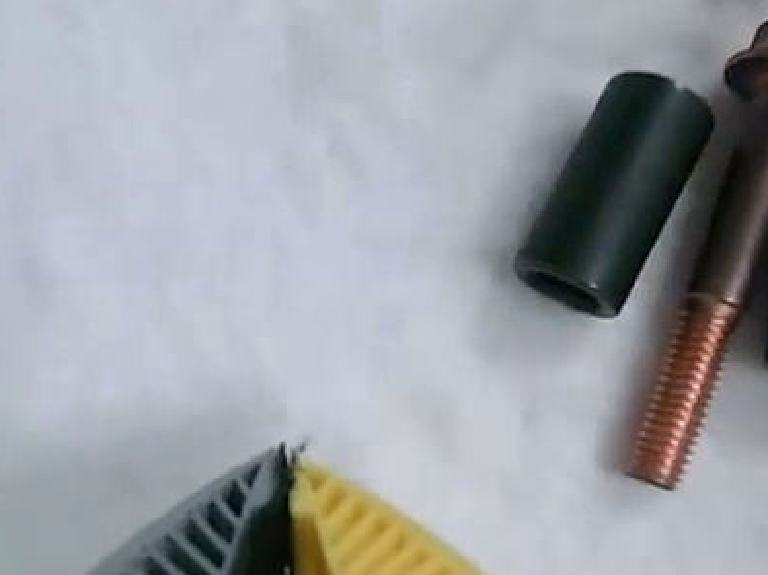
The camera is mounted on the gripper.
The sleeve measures 0.7 inches across.
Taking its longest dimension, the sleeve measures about 1.5 inches.
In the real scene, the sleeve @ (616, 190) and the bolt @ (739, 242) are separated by 0.8 inches, point to point.
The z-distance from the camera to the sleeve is 5.2 inches.
